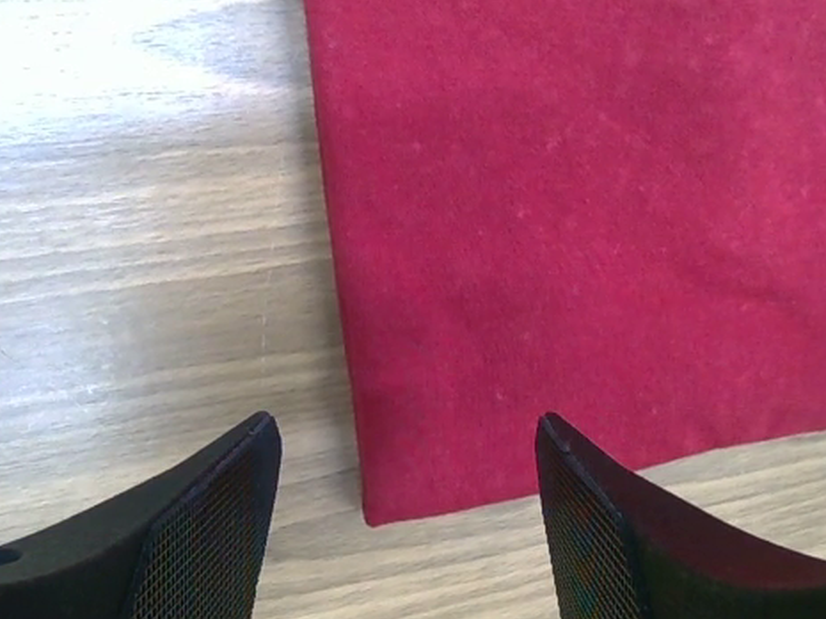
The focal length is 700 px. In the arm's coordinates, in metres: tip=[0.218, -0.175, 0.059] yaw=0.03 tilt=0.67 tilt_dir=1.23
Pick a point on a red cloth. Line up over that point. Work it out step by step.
Red cloth: pixel (659, 164)
Spot straight below the gripper: (370, 379)
Offset right in the picture ≈ 0.082 m
Offset up in the picture ≈ 0.055 m
Picture right, in the arm's axes = (cos(yaw), sin(yaw)) = (cos(0.03), sin(0.03)) = (1.000, 0.030)
Picture up, in the arm's axes = (-sin(yaw), cos(yaw)) = (-0.030, 1.000)
Move = offset right · picture right + offset up · picture up = 0.082 · (1.000, 0.030) + 0.055 · (-0.030, 1.000) = (0.080, 0.057) m
Goal = tip + move = (0.218, -0.175) + (0.080, 0.057) = (0.298, -0.118) m
Length of the move = √(0.080² + 0.057²) = 0.098 m
Lined up before the move (within 0.02 m)? 0.098 ≥ 0.02, so no
